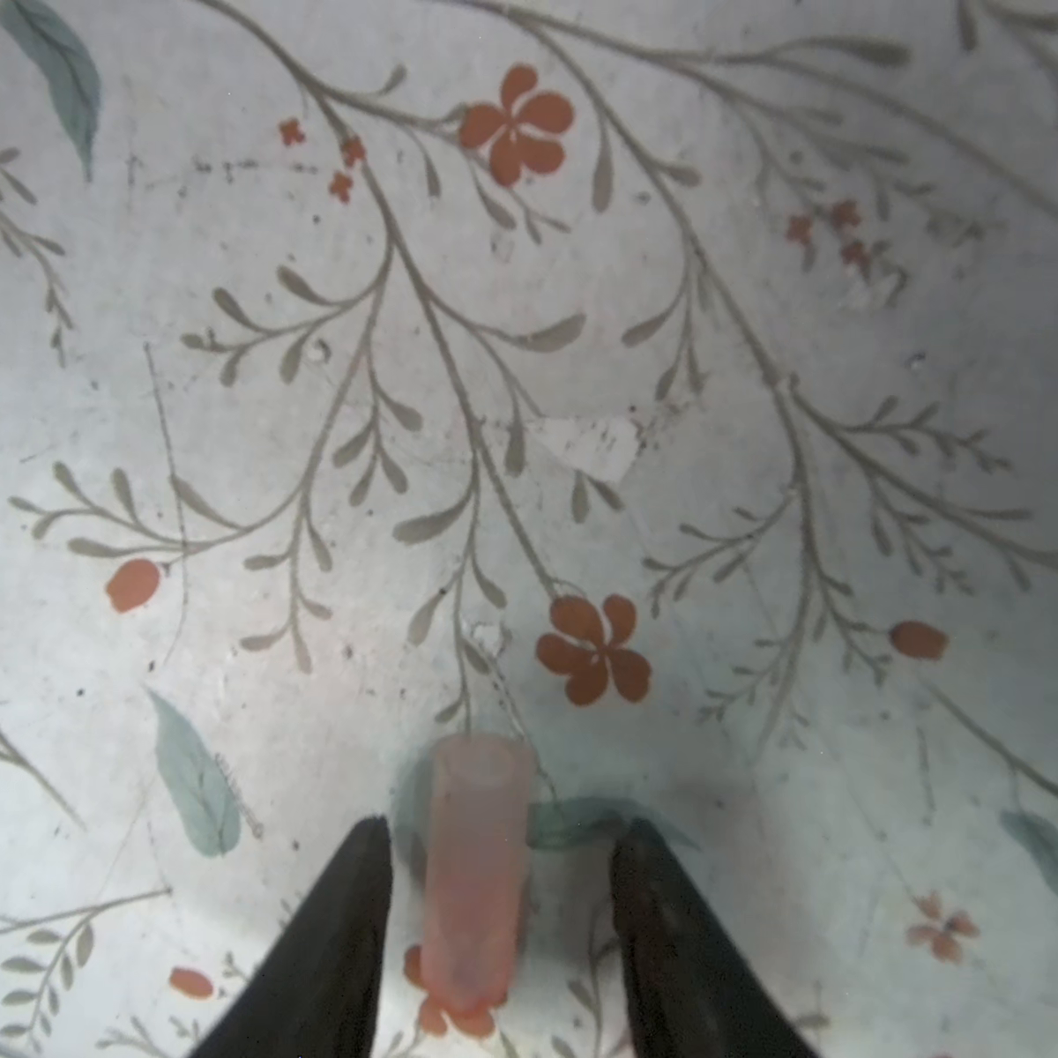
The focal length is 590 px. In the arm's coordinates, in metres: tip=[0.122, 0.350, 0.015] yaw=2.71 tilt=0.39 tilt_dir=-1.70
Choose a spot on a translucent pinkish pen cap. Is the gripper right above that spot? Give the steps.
Translucent pinkish pen cap: pixel (474, 938)
Where the gripper would land: (499, 855)
Error right in the image ~ -0.004 m
Error up in the image ~ -0.014 m
Image right, in the arm's axes = (cos(yaw), sin(yaw)) = (cos(2.71), sin(2.71)) = (-0.908, 0.418)
Image up, in the arm's axes = (-sin(yaw), cos(yaw)) = (-0.418, -0.908)
Move = error right * image right + error up * image up = -0.004 * (-0.908, 0.418) + (-0.014) * (-0.418, -0.908) = (0.009, 0.011) m
Goal = tip + move = (0.122, 0.350) + (0.009, 0.011) = (0.131, 0.361) m
Distance to move = sqrt(0.009**2 + 0.011**2) = 0.014 m
Lined up (within 0.02 m)? 0.014 < 0.02, so yes
